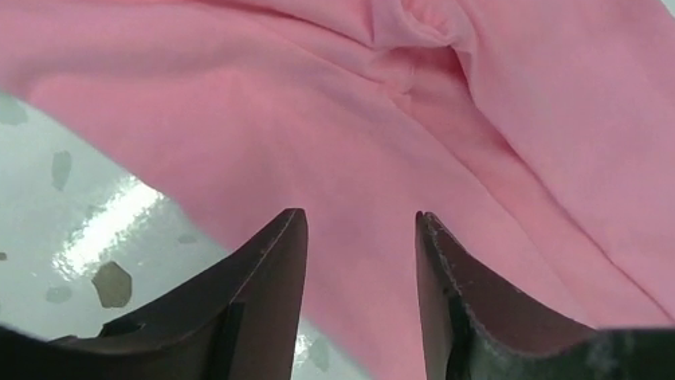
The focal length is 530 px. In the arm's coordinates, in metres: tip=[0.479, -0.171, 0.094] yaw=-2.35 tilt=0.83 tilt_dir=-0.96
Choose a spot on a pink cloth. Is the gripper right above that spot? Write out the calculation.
Pink cloth: at (360, 16)
Going straight down, the gripper lands at: (330, 185)
Error right in the picture ≈ 0.012 m
Error up in the picture ≈ 0.072 m
Picture right, in the arm's axes = (cos(yaw), sin(yaw)) = (cos(-2.35), sin(-2.35)) = (-0.703, -0.711)
Picture up, in the arm's axes = (-sin(yaw), cos(yaw)) = (0.711, -0.703)
Move = error right * picture right + error up * picture up = 0.012 * (-0.703, -0.711) + 0.072 * (0.711, -0.703) = (0.043, -0.059) m
Goal = tip + move = (0.479, -0.171) + (0.043, -0.059) = (0.522, -0.230) m
Distance to move = sqrt(0.043^2 + (-0.059)^2) = 0.073 m
Lined up (within 0.02 m)? 0.073 >= 0.02, so no
